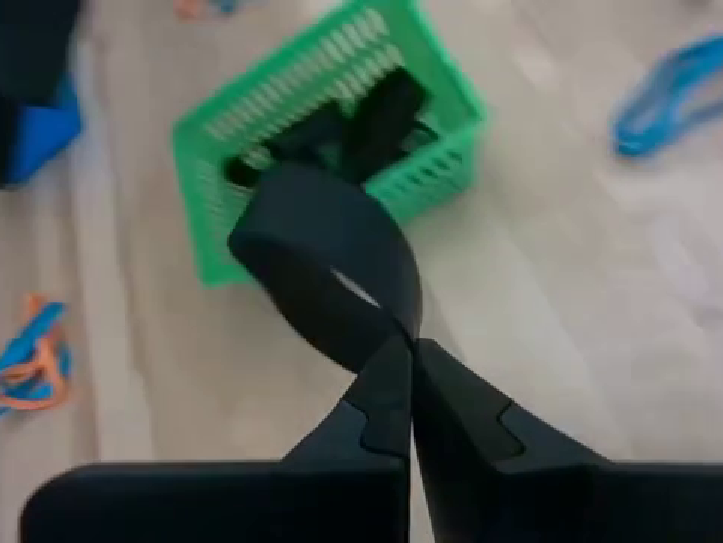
The real-world distance between the spot at pixel (192, 189) and the spot at pixel (582, 91) is approximately twenty-one centimetres.
From the viewpoint of this photo, the spot at pixel (246, 243) is twelve centimetres away.
The range from the camera to the spot at pixel (146, 445) is twenty-nine centimetres.
Judging by eye, the spot at pixel (582, 91) is twenty-four centimetres from the camera.
The real-world distance between the spot at pixel (246, 243) and the spot at pixel (585, 217) is approximately seventeen centimetres.
